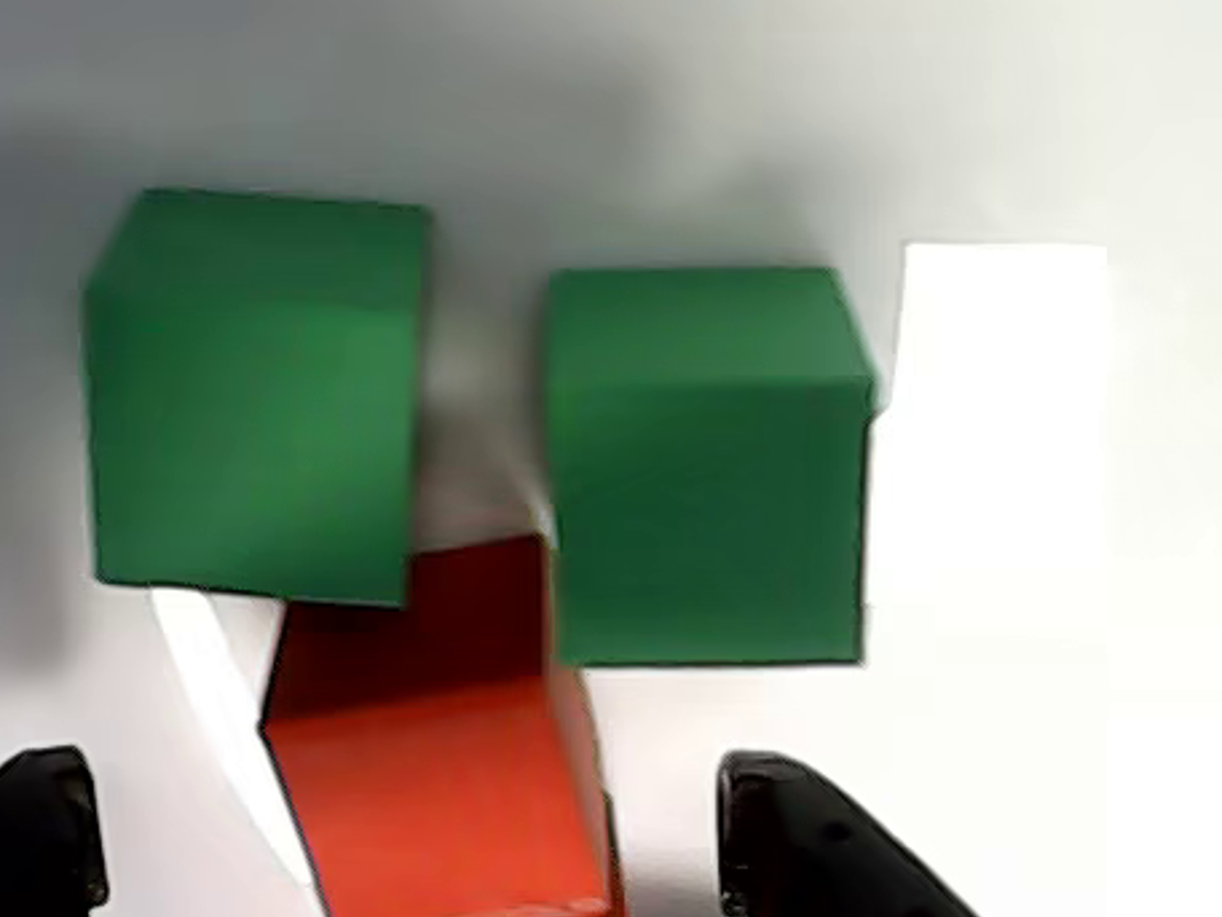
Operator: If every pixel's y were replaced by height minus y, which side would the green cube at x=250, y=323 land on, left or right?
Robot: left
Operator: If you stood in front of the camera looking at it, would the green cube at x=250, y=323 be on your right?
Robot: yes
